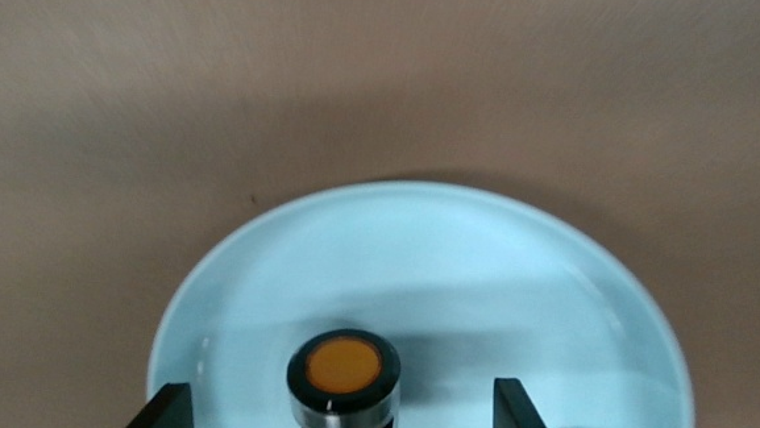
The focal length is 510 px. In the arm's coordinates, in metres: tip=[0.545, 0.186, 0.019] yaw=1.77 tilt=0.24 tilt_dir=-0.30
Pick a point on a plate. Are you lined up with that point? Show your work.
Plate: at (506, 273)
Spot straight below the gripper: (346, 392)
Error right in the image ≈ 0.051 m
Error up in the image ≈ 0.031 m
Image right, in the arm's axes = (cos(yaw), sin(yaw)) = (cos(1.77), sin(1.77)) = (-0.198, 0.980)
Image up, in the arm's axes = (-sin(yaw), cos(yaw)) = (-0.980, -0.198)
Move = error right * image right + error up * image up = 0.051 * (-0.198, 0.980) + 0.031 * (-0.980, -0.198) = (-0.040, 0.044) m
Goal = tip + move = (0.545, 0.186) + (-0.040, 0.044) = (0.505, 0.230) m
Distance to move = sqrt((-0.040)^2 + 0.044^2) = 0.059 m
Lined up (within 0.02 m)? 0.059 >= 0.02, so no
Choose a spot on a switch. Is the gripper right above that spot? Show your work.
Switch: at (343, 383)
Spot straight below the gripper: (346, 392)
Error right in the image ≈ 0.002 m
Error up in the image ≈ 0.015 m
Image right, in the arm's axes = (cos(yaw), sin(yaw)) = (cos(1.77), sin(1.77)) = (-0.198, 0.980)
Image up, in the arm's axes = (-sin(yaw), cos(yaw)) = (-0.980, -0.198)
Move = error right * image right + error up * image up = 0.002 * (-0.198, 0.980) + 0.015 * (-0.980, -0.198) = (-0.015, -0.001) m
Goal = tip + move = (0.545, 0.186) + (-0.015, -0.001) = (0.530, 0.185) m
Distance to move = sqrt((-0.015)^2 + (-0.001)^2) = 0.015 m
Lined up (within 0.02 m)? 0.015 < 0.02, so yes
